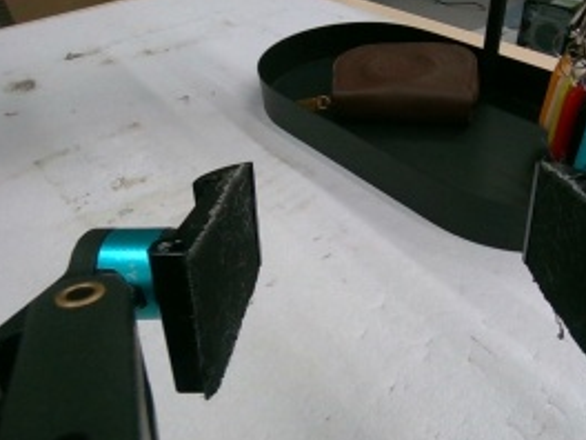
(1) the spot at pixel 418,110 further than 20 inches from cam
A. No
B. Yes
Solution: A
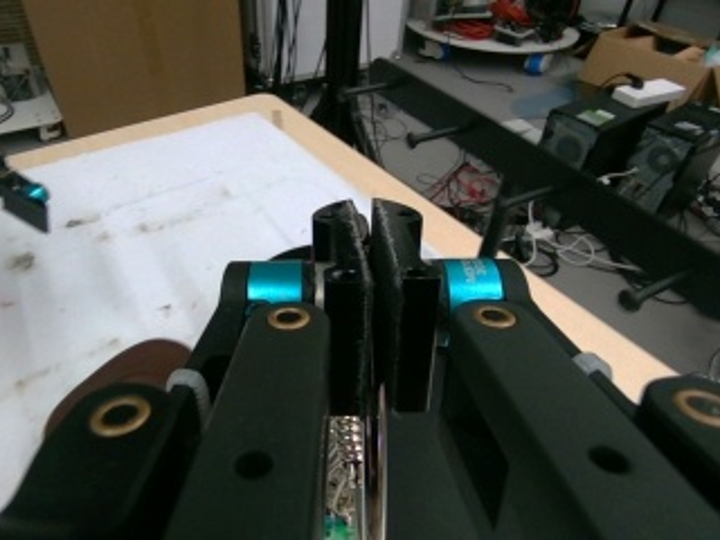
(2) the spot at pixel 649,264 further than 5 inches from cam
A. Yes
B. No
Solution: A
